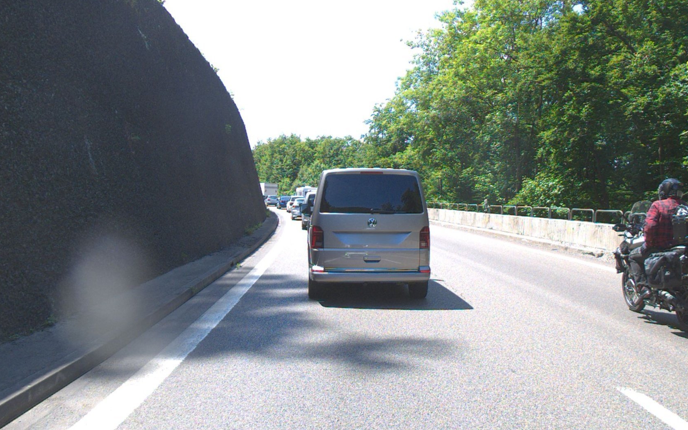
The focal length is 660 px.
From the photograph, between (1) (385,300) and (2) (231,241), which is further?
(2) (231,241)

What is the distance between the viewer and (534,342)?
7248 mm

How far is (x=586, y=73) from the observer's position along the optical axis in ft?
100

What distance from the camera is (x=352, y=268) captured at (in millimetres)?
9350

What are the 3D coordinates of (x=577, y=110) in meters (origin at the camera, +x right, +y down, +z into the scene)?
(10.94, -4.64, 30.71)

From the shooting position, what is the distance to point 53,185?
26.9ft

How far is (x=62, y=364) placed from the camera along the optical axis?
228 inches

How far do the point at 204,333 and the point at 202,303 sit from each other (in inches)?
84.9

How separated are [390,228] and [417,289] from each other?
111 centimetres

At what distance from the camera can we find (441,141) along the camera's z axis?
58.3 meters

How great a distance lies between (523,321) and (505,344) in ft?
4.53

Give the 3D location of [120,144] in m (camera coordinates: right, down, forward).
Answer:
(-3.83, -1.16, 11.38)

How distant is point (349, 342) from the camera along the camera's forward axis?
23.8ft

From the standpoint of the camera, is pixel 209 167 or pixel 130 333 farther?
pixel 209 167

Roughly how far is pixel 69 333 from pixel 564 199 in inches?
1278

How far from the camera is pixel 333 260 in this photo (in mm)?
9344

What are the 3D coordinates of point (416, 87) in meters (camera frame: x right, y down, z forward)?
(7.09, -11.85, 64.32)

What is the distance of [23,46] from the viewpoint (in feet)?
27.6

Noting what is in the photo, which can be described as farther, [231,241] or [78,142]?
[231,241]

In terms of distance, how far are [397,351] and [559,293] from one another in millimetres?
5361

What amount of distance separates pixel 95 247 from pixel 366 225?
3.71 m

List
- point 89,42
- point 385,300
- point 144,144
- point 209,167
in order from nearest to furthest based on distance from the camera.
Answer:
point 385,300
point 89,42
point 144,144
point 209,167

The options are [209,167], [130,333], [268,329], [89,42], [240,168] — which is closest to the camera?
[130,333]
